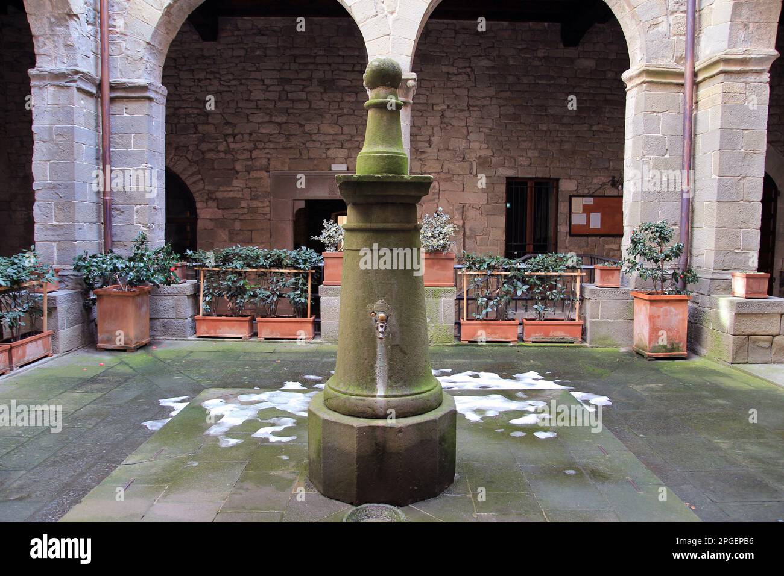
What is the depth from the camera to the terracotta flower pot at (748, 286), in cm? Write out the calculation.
Edge pixels: (731, 284), (768, 284)
Real span parallel to the image plane ≈ 32.3 cm
Span in the image = 768 - 731 = 37 px
Focal length ≈ 590 px
Depth = focal length * real span / span in the image = 590 * 32.3 / 37 = 515.1 cm
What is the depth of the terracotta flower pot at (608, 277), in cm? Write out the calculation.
Edge pixels: (594, 276), (620, 276)
Real span parallel to the image plane ≈ 25.9 cm
Span in the image = 620 - 594 = 26 px
Depth = focal length * real span / span in the image = 590 * 25.9 / 26 = 587.7 cm
